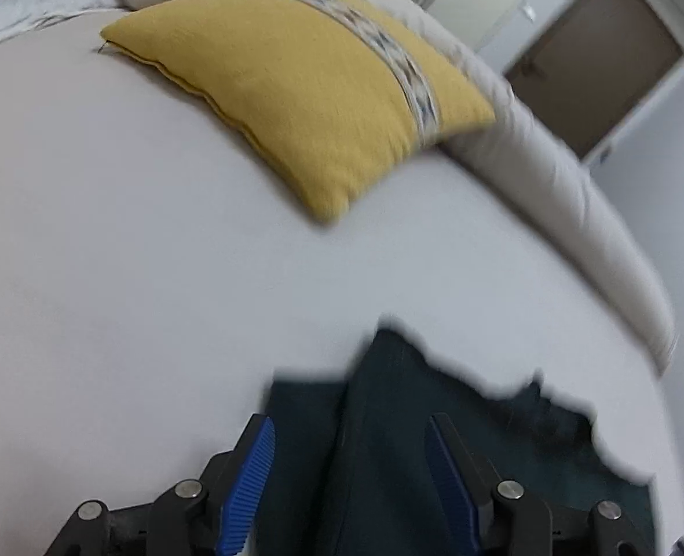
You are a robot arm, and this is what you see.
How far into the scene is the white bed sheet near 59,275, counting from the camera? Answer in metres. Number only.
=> 0.149
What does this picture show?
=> A black gripper with blue pads is over a dark piece of cloth on a pale padded surface, with a yellow cushion and a long beige padded edge behind it.
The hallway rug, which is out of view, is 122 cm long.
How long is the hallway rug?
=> The hallway rug is 122 cm long.
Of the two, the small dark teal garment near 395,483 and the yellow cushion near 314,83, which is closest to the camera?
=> small dark teal garment
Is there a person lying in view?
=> No, nobody is in view.
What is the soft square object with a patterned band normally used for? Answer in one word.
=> Cushioning
